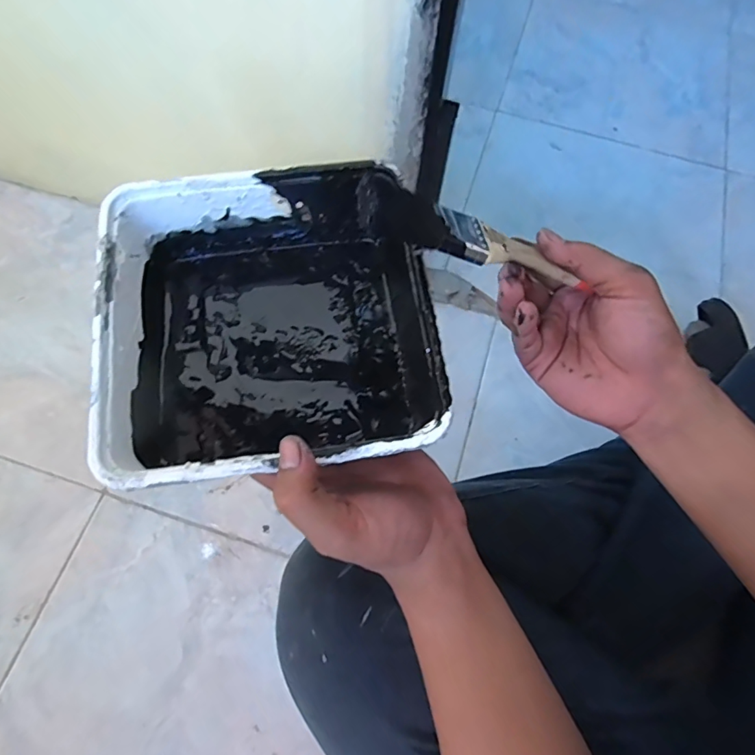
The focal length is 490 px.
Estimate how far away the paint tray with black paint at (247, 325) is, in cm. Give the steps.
Edges: (93, 330), (438, 330)
True size ~ 22.8 cm
Size in pixels = 438 - 93 = 345 px
Depth = focal length * true size / size in pixels = 490 * 22.8 / 345 = 32.4 cm
